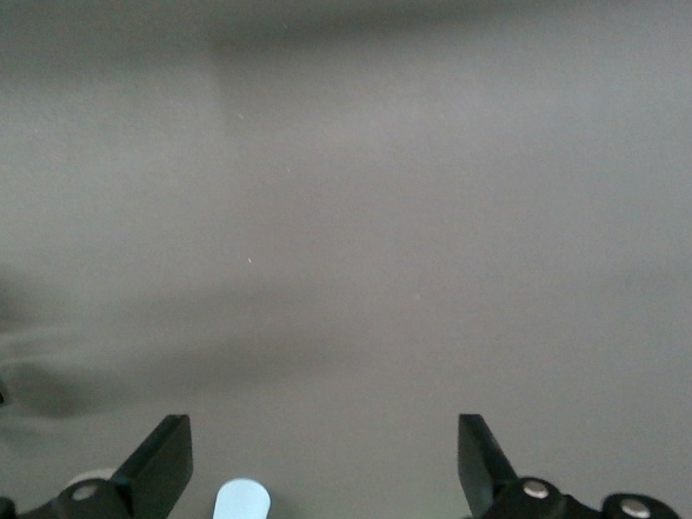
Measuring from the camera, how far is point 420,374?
61.6 centimetres

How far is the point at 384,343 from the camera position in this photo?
60.2 cm

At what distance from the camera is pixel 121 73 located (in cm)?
51.2

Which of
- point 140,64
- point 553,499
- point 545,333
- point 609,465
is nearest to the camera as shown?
point 553,499

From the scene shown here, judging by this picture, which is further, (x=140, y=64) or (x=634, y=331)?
(x=634, y=331)

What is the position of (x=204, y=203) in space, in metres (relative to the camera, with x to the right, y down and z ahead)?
(-0.170, -0.068, 0.549)

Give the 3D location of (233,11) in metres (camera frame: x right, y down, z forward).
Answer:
(-0.124, -0.273, 0.504)

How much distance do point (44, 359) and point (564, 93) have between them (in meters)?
0.73

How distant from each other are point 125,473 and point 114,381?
0.55 metres

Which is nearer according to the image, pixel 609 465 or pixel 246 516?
pixel 246 516

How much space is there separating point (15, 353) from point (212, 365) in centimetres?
25.1

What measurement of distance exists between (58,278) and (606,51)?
0.71 meters

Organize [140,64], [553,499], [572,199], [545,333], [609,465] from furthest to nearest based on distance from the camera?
[609,465] > [545,333] > [572,199] > [140,64] > [553,499]

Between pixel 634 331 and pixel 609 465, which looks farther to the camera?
pixel 609 465

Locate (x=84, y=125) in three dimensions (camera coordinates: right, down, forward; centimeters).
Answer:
(-30.1, -15.4, 52.2)

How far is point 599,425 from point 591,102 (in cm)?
44.7

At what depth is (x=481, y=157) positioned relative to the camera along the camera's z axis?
0.55 metres

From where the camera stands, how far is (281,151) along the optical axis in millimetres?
540

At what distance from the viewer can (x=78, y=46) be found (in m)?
0.50

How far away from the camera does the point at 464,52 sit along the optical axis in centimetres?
52.6

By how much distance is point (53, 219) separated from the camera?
54.3 centimetres

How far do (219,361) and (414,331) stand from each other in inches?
10.26

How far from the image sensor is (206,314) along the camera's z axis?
0.58 m
